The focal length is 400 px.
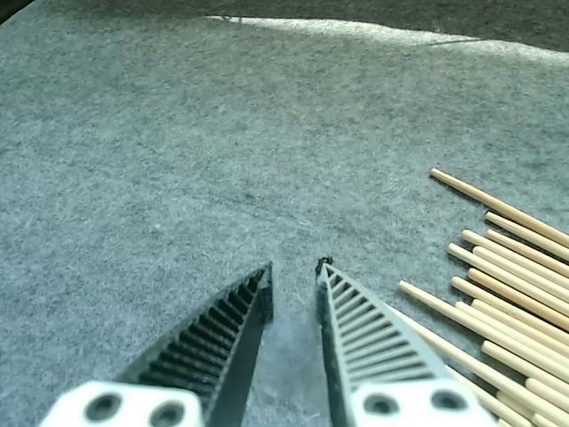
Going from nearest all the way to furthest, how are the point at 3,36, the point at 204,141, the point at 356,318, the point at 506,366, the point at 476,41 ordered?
the point at 356,318
the point at 506,366
the point at 204,141
the point at 476,41
the point at 3,36

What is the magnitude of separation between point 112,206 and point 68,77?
0.162 meters

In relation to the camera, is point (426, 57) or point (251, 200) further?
point (426, 57)

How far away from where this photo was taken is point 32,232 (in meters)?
0.252

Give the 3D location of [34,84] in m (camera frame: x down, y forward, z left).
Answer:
(-0.111, 0.346, 0.215)

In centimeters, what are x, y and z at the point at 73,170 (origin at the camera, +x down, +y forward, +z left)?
(-3.0, 28.1, 14.7)

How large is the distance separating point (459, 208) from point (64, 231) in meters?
0.238

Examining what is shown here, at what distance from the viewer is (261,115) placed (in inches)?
11.65

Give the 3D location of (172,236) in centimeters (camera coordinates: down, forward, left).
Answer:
(1.3, 24.1, 6.7)

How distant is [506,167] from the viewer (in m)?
0.245

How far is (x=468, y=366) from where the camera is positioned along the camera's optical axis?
0.582 feet

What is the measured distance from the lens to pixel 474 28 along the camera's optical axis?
0.329 metres

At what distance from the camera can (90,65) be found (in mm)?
355

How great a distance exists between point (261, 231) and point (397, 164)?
0.318 ft

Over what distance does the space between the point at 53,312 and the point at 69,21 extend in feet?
1.062

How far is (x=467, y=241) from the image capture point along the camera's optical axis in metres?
0.219

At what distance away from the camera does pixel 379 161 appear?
10.15 inches

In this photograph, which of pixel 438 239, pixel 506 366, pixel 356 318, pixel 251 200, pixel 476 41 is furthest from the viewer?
pixel 476 41

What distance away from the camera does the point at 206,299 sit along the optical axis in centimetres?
21.4

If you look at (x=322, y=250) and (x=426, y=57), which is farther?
(x=426, y=57)

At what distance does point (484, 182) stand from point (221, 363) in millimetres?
205

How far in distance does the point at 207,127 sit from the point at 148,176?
57 mm

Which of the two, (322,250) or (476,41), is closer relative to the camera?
(322,250)
